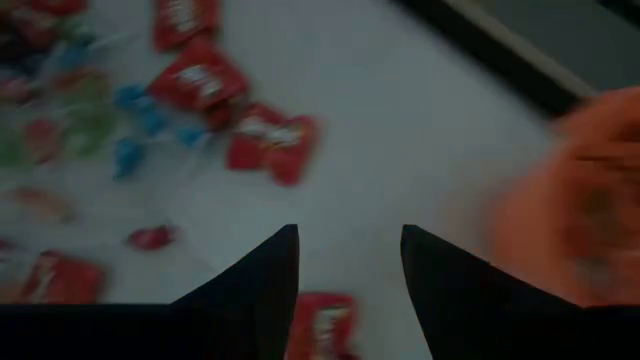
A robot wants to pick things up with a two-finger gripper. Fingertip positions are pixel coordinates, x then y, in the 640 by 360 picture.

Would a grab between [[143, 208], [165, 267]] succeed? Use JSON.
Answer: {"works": true}

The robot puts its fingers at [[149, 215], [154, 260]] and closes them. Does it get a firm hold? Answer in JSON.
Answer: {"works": true}

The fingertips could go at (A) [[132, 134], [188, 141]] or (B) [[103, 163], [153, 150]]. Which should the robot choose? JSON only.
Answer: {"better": "B", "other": "slips"}

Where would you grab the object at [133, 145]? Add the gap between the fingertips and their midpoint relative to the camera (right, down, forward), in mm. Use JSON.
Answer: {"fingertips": [[111, 151], [146, 163]], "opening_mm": 39, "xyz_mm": [-184, -23, 306]}

